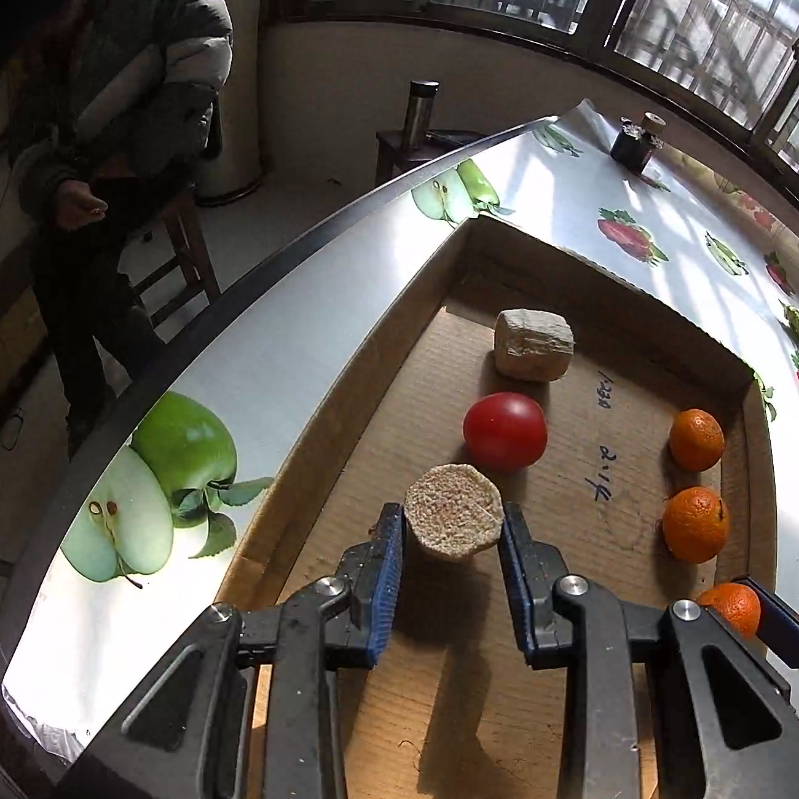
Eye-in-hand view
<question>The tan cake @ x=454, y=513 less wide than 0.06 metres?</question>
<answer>Yes.</answer>
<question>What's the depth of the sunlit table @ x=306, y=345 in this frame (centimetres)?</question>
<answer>15.0 centimetres.</answer>
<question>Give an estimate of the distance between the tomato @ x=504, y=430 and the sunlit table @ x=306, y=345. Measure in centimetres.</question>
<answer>8.9 centimetres.</answer>
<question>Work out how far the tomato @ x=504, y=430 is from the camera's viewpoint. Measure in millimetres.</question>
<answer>136 millimetres.</answer>
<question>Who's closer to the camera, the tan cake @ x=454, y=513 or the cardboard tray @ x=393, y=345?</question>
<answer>The tan cake.</answer>
